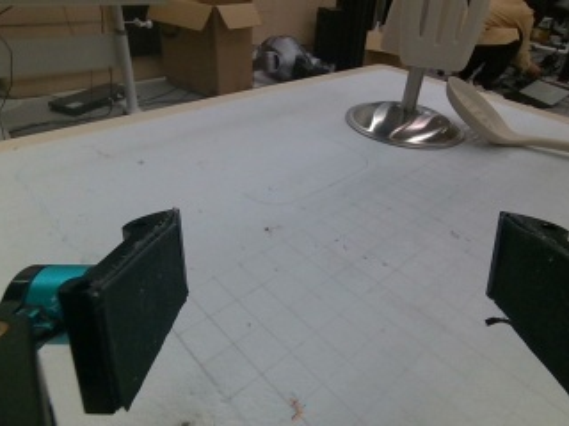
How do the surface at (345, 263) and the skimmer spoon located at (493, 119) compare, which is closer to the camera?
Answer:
the surface at (345, 263)
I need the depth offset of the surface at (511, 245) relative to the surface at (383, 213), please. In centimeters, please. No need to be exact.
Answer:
-23 cm
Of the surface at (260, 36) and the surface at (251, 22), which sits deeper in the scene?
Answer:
the surface at (260, 36)
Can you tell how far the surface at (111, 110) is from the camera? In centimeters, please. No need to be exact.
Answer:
209 cm
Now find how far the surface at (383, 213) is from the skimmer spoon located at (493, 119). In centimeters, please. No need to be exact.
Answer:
25 cm
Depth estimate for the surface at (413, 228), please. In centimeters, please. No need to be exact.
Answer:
30 cm
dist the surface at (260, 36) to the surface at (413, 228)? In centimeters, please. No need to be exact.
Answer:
278 cm
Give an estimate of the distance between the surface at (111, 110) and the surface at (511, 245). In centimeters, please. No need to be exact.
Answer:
229 cm
